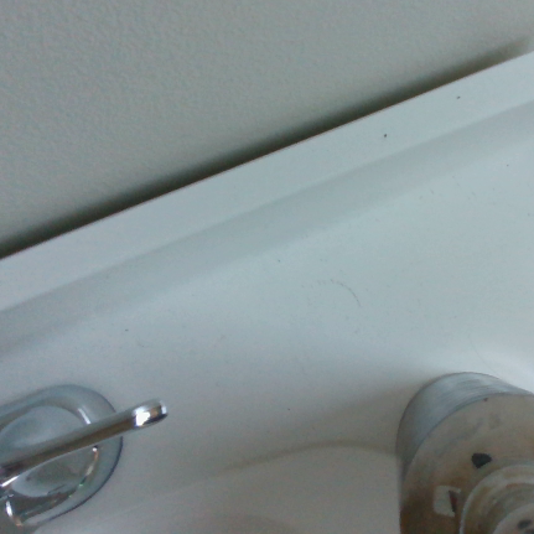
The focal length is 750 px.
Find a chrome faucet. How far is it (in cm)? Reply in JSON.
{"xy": [51, 446], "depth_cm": 25.8}
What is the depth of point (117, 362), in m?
0.332
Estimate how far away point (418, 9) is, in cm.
23.3
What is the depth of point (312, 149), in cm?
28.1
